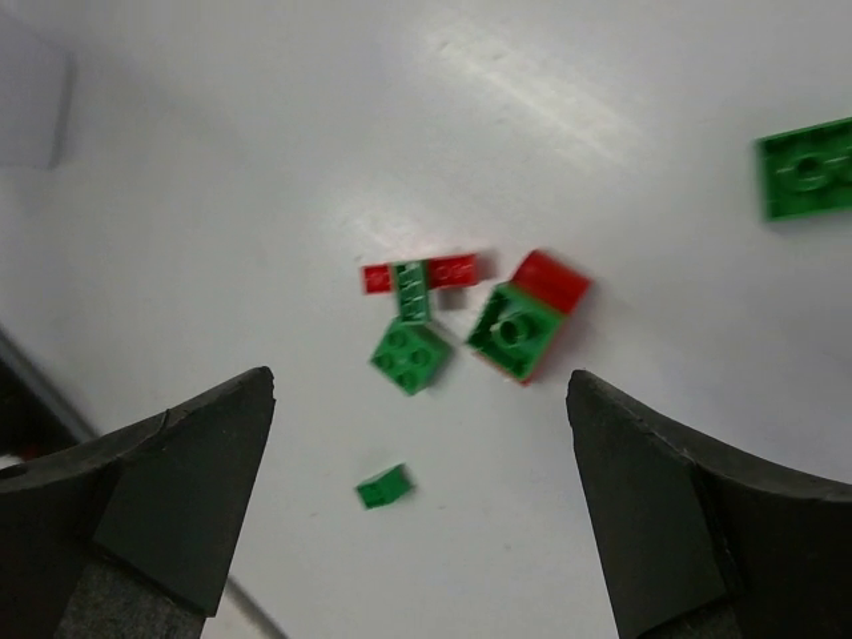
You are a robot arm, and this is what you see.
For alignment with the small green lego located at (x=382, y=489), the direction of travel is left.
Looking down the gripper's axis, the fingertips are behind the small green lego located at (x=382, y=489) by 3.6 cm.
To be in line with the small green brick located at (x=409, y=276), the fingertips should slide 0.9 cm to the left.
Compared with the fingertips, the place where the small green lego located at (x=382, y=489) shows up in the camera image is lower.
